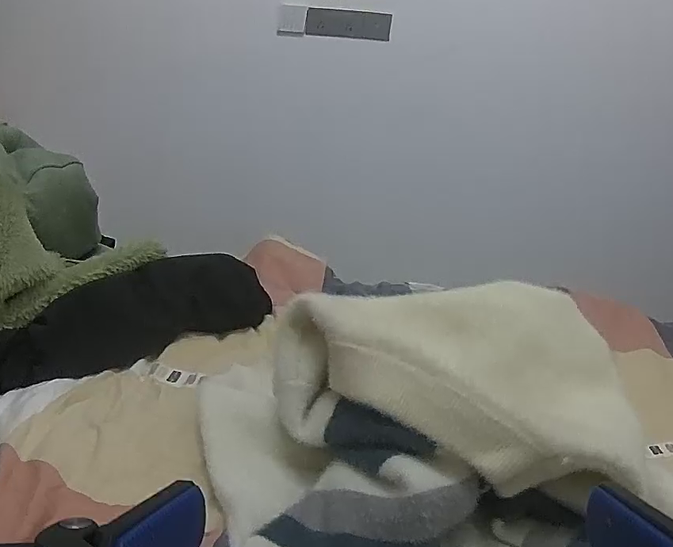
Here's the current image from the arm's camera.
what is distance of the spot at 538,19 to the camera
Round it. 5 feet
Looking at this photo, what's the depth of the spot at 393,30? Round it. 6 feet
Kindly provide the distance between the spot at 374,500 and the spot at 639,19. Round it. 6 feet
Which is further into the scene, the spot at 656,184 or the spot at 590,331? the spot at 656,184
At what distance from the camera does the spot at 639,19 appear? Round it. 5 feet
